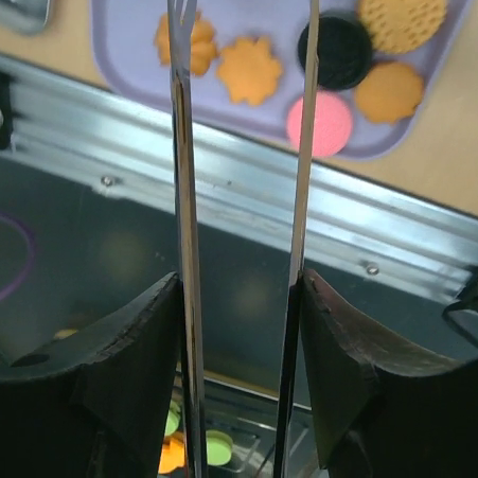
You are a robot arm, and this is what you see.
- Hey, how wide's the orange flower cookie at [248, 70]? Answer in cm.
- roughly 3.7cm
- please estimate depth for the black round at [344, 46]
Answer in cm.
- roughly 24.4cm
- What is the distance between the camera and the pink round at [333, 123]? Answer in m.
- roughly 0.280m
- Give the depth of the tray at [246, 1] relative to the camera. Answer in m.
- roughly 0.256m
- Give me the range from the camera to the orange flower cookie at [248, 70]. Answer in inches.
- roughly 10.5in
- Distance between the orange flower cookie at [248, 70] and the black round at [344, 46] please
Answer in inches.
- roughly 2.4in
